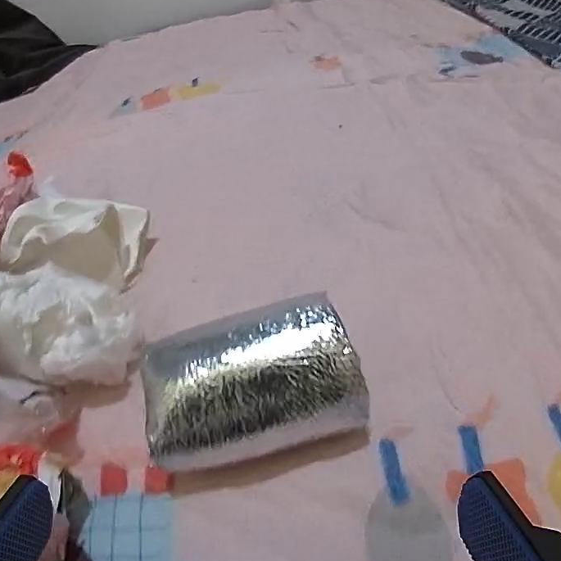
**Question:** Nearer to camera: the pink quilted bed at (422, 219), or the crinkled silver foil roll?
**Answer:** crinkled silver foil roll

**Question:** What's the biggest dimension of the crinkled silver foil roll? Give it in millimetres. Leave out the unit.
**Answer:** 75

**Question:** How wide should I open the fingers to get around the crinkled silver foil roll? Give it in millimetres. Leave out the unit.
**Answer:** 52

